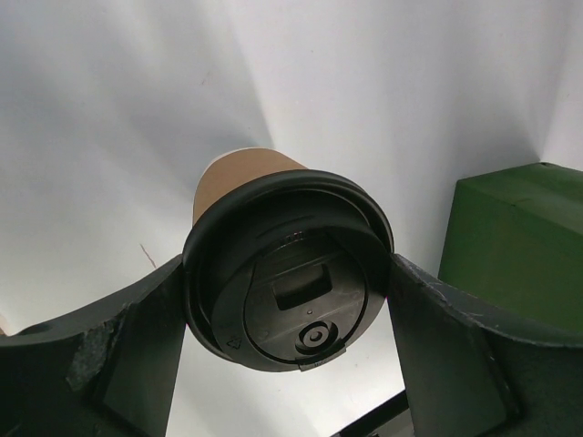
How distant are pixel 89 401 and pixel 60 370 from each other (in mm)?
14

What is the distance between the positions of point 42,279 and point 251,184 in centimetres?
16.1

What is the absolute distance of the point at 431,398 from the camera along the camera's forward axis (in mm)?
101

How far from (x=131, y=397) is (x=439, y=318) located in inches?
3.24

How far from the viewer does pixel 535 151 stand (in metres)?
0.338

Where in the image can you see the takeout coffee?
(287, 273)

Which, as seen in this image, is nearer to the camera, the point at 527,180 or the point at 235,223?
the point at 235,223

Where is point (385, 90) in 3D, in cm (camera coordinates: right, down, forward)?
(6.3, -9.1, 24.6)

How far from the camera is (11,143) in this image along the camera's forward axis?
173mm

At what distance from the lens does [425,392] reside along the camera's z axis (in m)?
0.105

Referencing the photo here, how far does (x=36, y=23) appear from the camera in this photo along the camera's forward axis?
6.25 inches

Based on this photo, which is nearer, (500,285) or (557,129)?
(500,285)

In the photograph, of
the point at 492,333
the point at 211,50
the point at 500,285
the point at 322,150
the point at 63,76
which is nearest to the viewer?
the point at 492,333

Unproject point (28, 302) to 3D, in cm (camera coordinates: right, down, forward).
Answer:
(-15.7, 4.8, 20.8)

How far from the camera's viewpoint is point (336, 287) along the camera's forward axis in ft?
0.434

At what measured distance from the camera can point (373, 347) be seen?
1.205ft

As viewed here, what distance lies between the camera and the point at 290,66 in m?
0.212

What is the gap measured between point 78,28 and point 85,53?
0.010m
